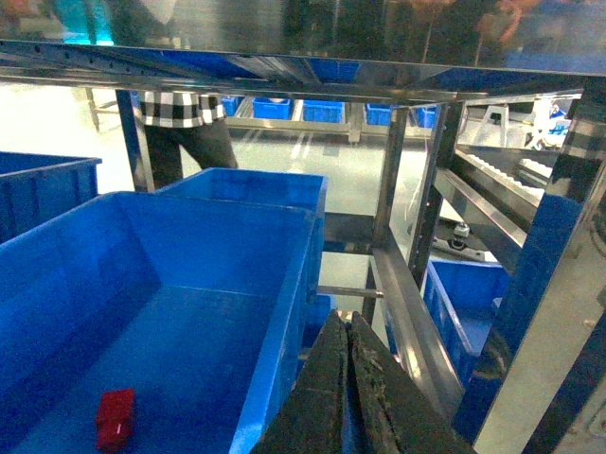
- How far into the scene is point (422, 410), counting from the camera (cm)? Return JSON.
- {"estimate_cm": 6.8}
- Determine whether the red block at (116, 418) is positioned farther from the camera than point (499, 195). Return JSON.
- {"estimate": false}
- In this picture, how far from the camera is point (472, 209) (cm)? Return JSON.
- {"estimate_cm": 66.2}
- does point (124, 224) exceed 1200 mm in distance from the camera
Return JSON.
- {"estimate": false}
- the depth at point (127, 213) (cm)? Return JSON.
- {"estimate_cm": 59.6}
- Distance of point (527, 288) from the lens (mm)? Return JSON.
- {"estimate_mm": 221}
